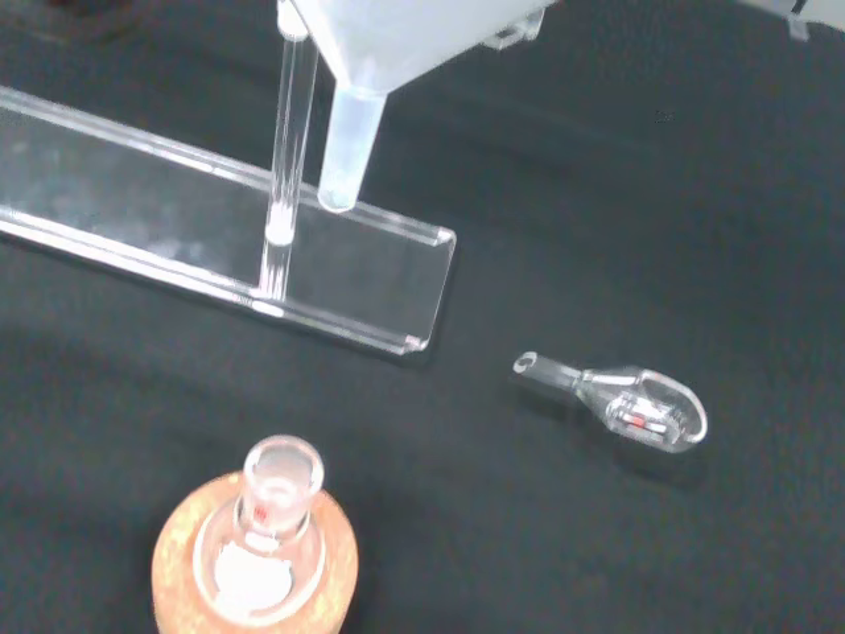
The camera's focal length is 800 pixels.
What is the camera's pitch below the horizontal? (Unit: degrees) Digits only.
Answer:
48
